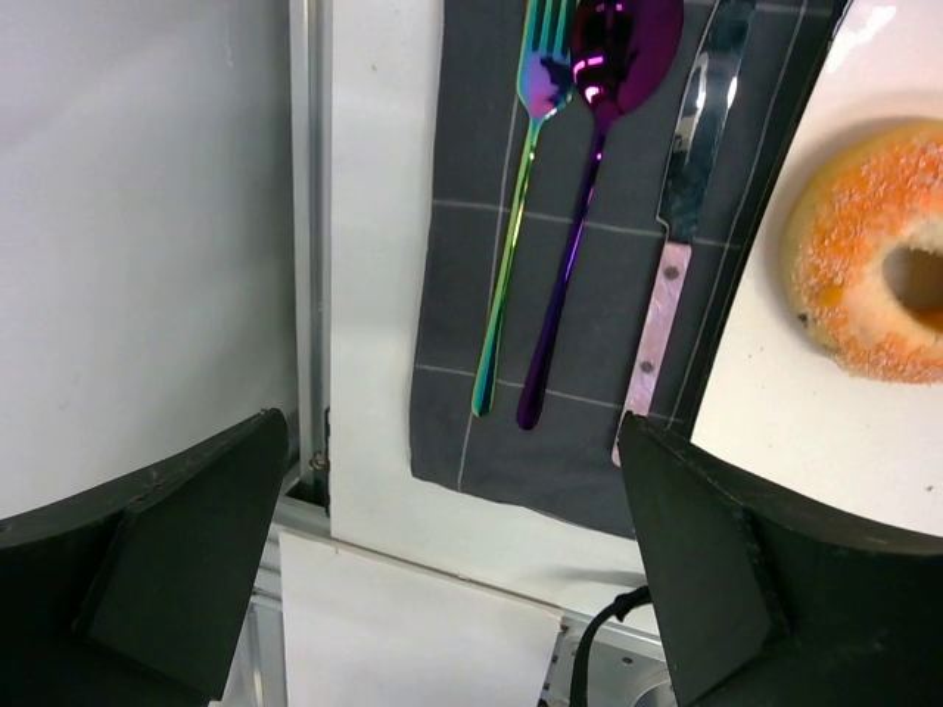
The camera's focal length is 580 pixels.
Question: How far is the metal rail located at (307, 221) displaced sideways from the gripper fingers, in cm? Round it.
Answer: Looks like 9 cm left.

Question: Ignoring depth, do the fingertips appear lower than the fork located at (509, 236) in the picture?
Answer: Yes.

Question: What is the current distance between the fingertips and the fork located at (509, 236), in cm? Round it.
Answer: Estimated at 14 cm.

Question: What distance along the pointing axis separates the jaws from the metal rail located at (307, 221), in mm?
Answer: I'd say 195 mm.

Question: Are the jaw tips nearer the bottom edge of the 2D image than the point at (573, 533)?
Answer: No.

